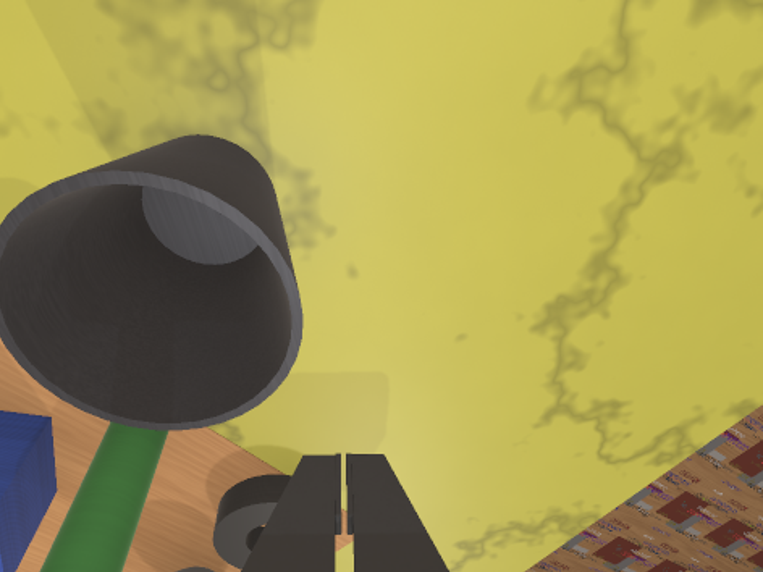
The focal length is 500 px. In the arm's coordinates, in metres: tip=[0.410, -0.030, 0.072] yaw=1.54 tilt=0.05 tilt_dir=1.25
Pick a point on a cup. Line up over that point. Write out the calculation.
Cup: pixel (151, 286)
Where the gripper would land: (329, 233)
Error right in the picture ≈ -0.067 m
Error up in the picture ≈ -0.007 m
Picture right, in the arm's axes = (cos(yaw), sin(yaw)) = (cos(1.54), sin(1.54)) = (0.031, 1.000)
Picture up, in the arm's axes = (-sin(yaw), cos(yaw)) = (-1.000, 0.031)
Move = error right × picture right + error up × picture up = -0.067 × (0.031, 1.000) + (-0.007) × (-1.000, 0.031) = (0.005, -0.067) m
Goal = tip + move = (0.410, -0.030) + (0.005, -0.067) = (0.415, -0.097) m
Distance to move = √(0.005² + (-0.067)²) = 0.067 m
Lined up before the move (within 0.02 m)? 0.067 ≥ 0.02, so no
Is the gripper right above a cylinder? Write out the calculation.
Cylinder: pixel (99, 525)
Where the gripper would land: (329, 233)
Error right in the picture ≈ -0.093 m
Error up in the picture ≈ -0.091 m
Picture right, in the arm's axes = (cos(yaw), sin(yaw)) = (cos(1.54), sin(1.54)) = (0.031, 1.000)
Picture up, in the arm's axes = (-sin(yaw), cos(yaw)) = (-1.000, 0.031)
Move = error right × picture right + error up × picture up = -0.093 × (0.031, 1.000) + (-0.091) × (-1.000, 0.031) = (0.088, -0.096) m
Goal = tip + move = (0.410, -0.030) + (0.088, -0.096) = (0.498, -0.126) m
Distance to move = √(0.088² + (-0.096)²) = 0.130 m
Lined up (within 0.02 m)? 0.130 ≥ 0.02, so no
